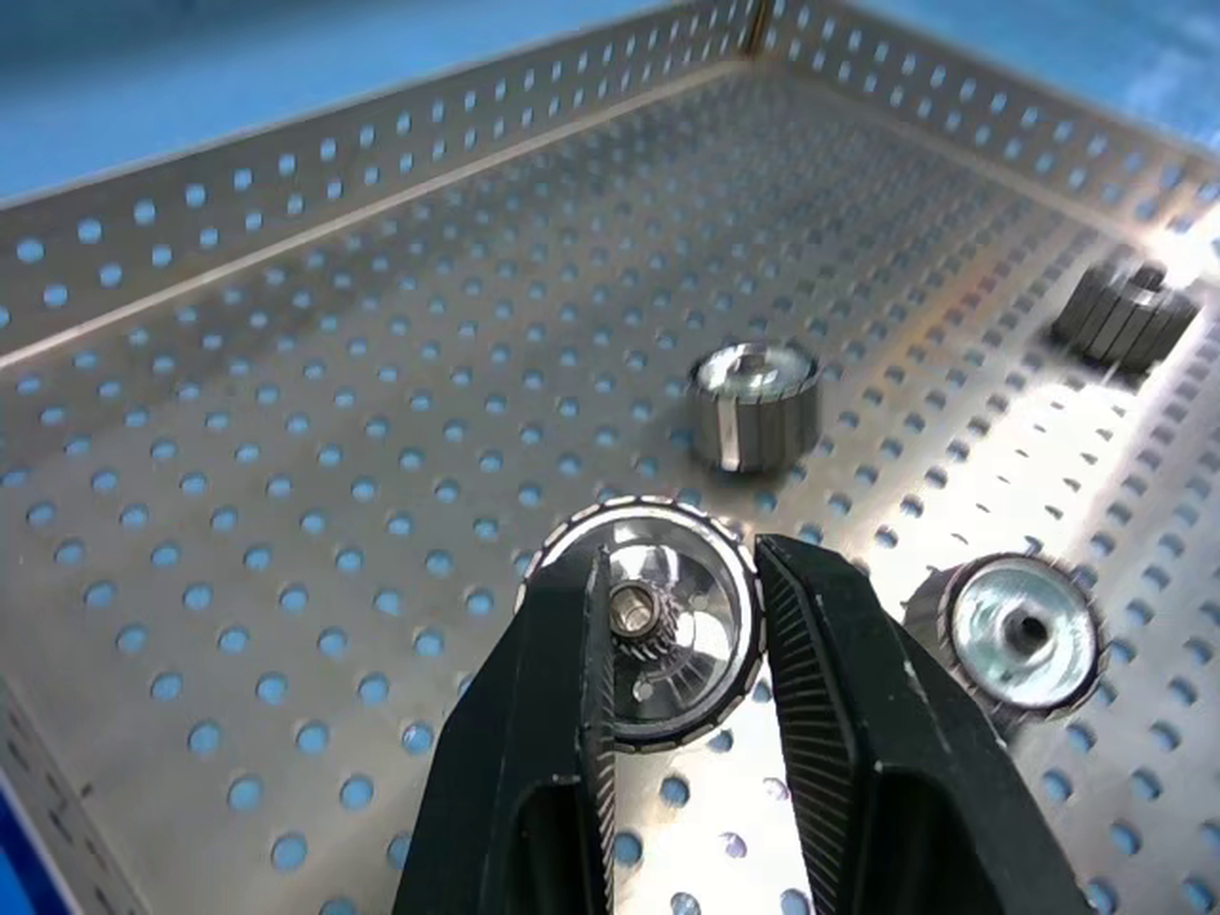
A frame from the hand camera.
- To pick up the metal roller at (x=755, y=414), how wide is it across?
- about 3.8cm
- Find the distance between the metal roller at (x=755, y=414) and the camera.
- about 21.4cm
